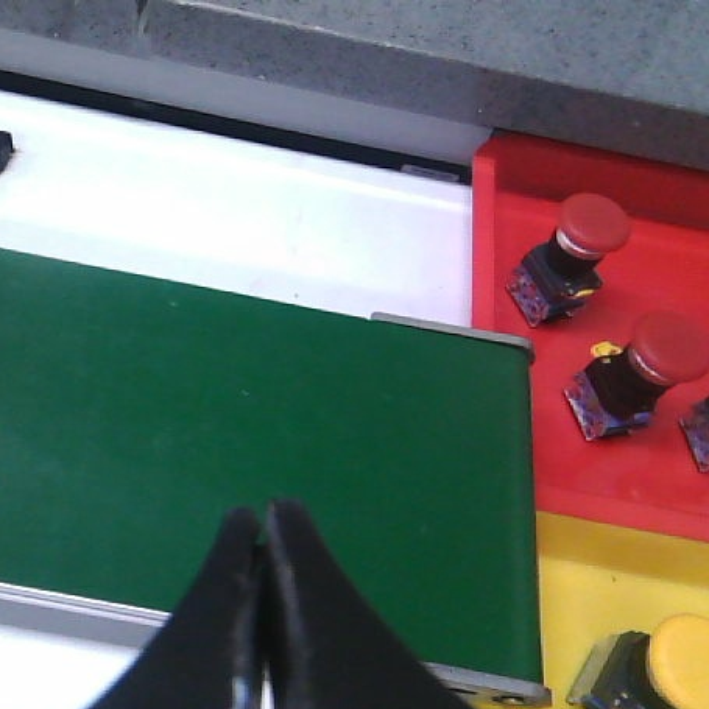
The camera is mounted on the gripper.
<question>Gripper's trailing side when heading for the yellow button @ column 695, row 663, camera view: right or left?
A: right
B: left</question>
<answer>B</answer>
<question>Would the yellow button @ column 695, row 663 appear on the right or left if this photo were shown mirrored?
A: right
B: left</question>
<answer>B</answer>
